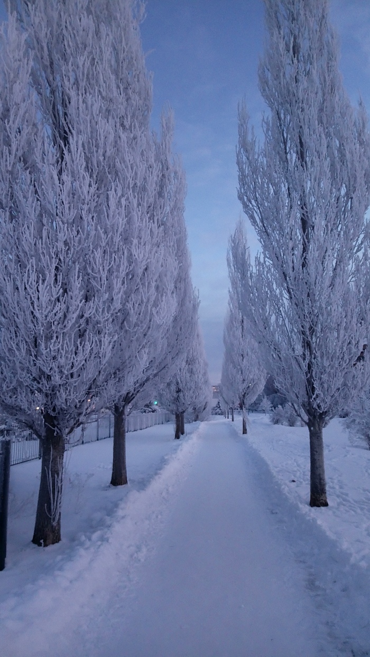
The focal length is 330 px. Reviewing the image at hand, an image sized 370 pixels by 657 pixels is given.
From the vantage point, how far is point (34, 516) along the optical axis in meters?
5.87

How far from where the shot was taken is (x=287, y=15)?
295 inches

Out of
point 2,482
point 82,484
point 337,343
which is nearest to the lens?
point 2,482

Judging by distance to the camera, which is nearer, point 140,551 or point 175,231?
point 140,551

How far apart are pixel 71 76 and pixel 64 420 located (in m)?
5.40

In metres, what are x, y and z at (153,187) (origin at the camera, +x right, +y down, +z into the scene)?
(-0.64, -2.85, 6.62)

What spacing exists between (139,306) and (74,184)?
6.78 feet

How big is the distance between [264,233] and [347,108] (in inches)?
122

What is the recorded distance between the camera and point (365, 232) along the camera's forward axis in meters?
6.36

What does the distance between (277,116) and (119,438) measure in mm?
8393

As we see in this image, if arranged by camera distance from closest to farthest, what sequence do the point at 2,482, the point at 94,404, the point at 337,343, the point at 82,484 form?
the point at 2,482 < the point at 94,404 < the point at 337,343 < the point at 82,484

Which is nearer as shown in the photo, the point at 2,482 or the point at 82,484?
the point at 2,482

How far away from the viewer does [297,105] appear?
6.92 m

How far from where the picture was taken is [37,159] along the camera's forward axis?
460 cm

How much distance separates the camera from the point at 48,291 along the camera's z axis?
4.25 metres

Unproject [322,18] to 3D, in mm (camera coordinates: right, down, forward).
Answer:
(3080, -6935, 7320)

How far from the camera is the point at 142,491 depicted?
696 cm

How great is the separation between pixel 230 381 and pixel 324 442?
11.4 metres

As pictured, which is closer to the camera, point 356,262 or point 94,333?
point 94,333

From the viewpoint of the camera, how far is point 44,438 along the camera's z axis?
4.76m

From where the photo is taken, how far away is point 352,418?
13.6m

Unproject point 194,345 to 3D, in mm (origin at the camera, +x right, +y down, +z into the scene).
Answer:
(557, 1035, 19719)

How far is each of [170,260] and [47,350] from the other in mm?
3176
